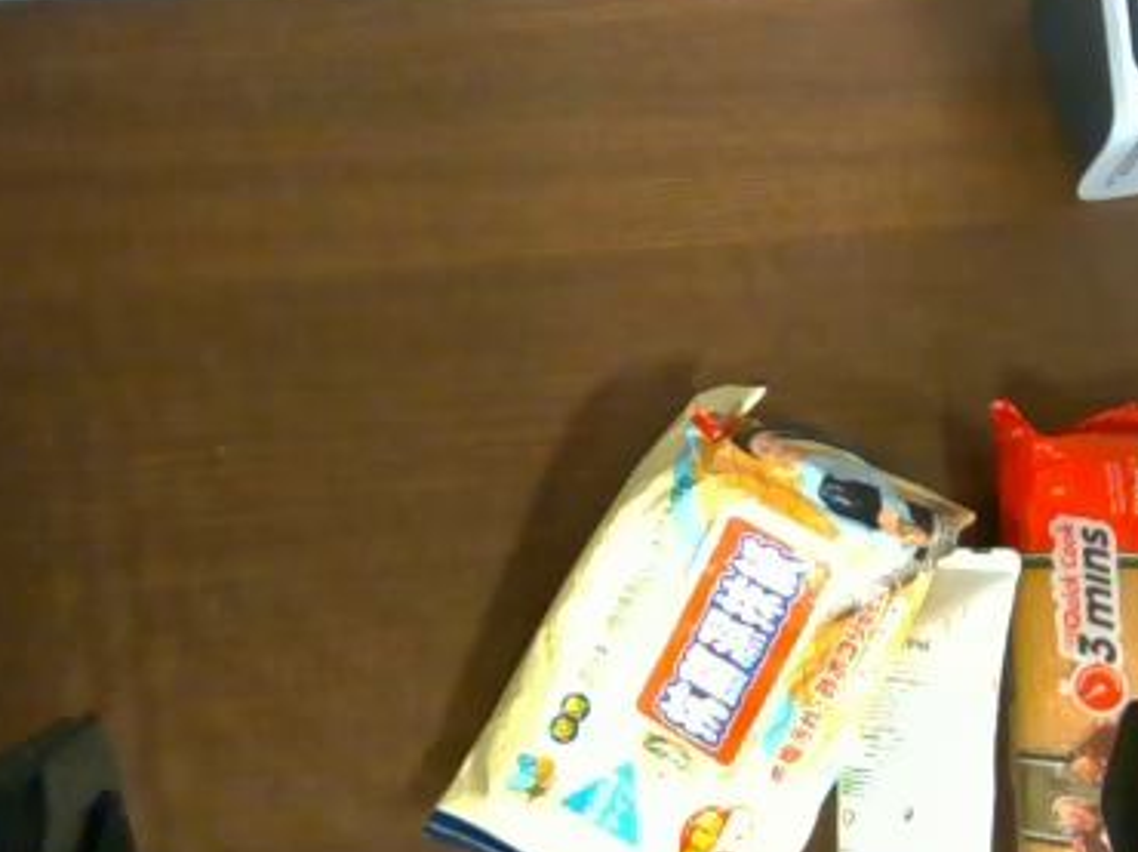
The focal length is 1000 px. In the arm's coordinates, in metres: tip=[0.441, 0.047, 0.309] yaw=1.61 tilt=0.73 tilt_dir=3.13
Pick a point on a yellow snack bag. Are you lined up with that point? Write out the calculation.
Yellow snack bag: at (641, 782)
Spot straight below the gripper: (582, 707)
Error right in the picture ≈ 0.022 m
Error up in the picture ≈ -0.027 m
Picture right, in the arm's axes = (cos(yaw), sin(yaw)) = (cos(1.61), sin(1.61)) = (-0.039, 0.999)
Picture up, in the arm's axes = (-sin(yaw), cos(yaw)) = (-0.999, -0.039)
Move = error right × picture right + error up × picture up = 0.022 × (-0.039, 0.999) + (-0.027) × (-0.999, -0.039) = (0.026, 0.023) m
New position = tip + move = (0.441, 0.047) + (0.026, 0.023) = (0.467, 0.070) m
Distance to move = √(0.026² + 0.023²) = 0.035 m
Lined up (within 0.02 m)? 0.035 ≥ 0.02, so no
